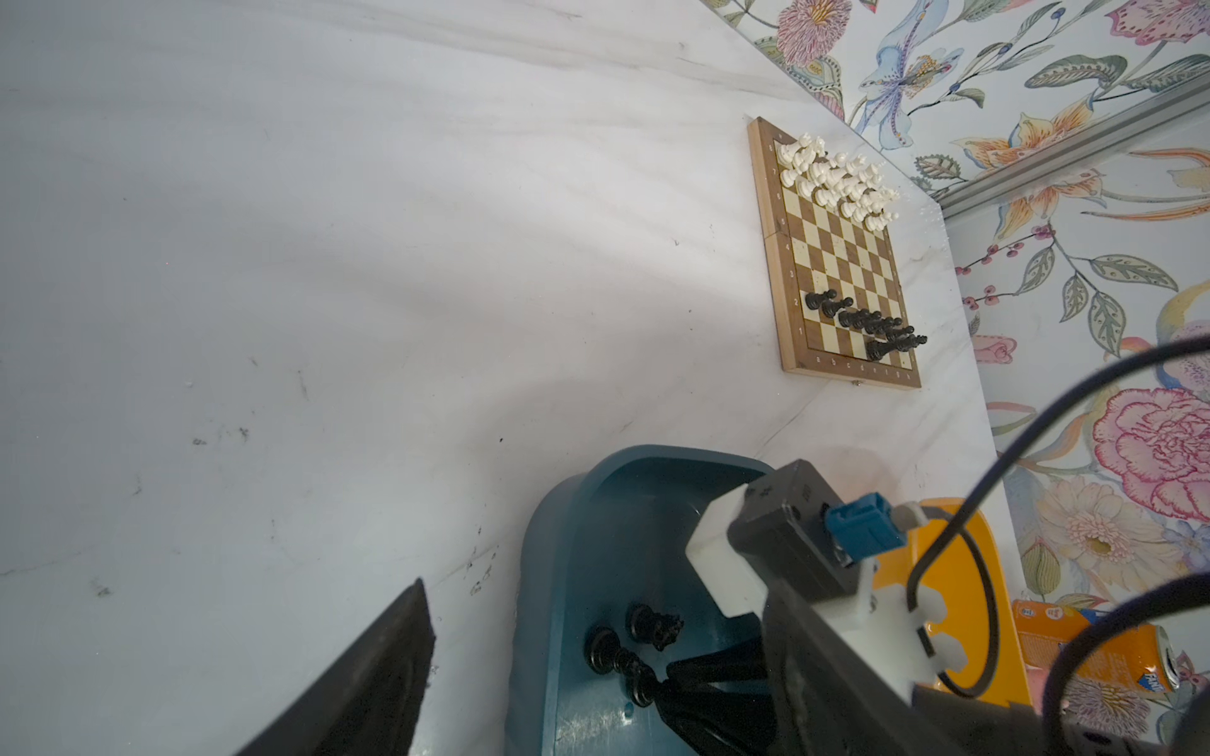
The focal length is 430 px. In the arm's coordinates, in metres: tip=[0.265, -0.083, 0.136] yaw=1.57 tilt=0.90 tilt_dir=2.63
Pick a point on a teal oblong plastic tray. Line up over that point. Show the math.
Teal oblong plastic tray: at (611, 523)
Spot straight below the gripper: (450, 557)
Error right in the image ≈ 0.089 m
Error up in the image ≈ 0.012 m
Image right, in the arm's axes = (cos(yaw), sin(yaw)) = (cos(1.57), sin(1.57)) = (0.001, 1.000)
Image up, in the arm's axes = (-sin(yaw), cos(yaw)) = (-1.000, 0.001)
Move = error right × image right + error up × image up = 0.089 × (0.001, 1.000) + 0.012 × (-1.000, 0.001) = (-0.012, 0.089) m
Target = tip + move = (0.265, -0.083) + (-0.012, 0.089) = (0.253, 0.006) m
Length of the move = √((-0.012)² + 0.089²) = 0.090 m
Lined up before moving (within 0.02 m)? 0.090 ≥ 0.02, so no
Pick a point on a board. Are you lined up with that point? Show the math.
Board: at (821, 253)
Spot straight below the gripper: (450, 557)
Error right in the image ≈ 0.334 m
Error up in the image ≈ 0.243 m
Image right, in the arm's axes = (cos(yaw), sin(yaw)) = (cos(1.57), sin(1.57)) = (0.001, 1.000)
Image up, in the arm's axes = (-sin(yaw), cos(yaw)) = (-1.000, 0.001)
Move = error right × image right + error up × image up = 0.334 × (0.001, 1.000) + 0.243 × (-1.000, 0.001) = (-0.243, 0.334) m
Target = tip + move = (0.265, -0.083) + (-0.243, 0.334) = (0.022, 0.251) m
Length of the move = √((-0.243)² + 0.334²) = 0.413 m
Lined up (within 0.02 m)? 0.413 ≥ 0.02, so no
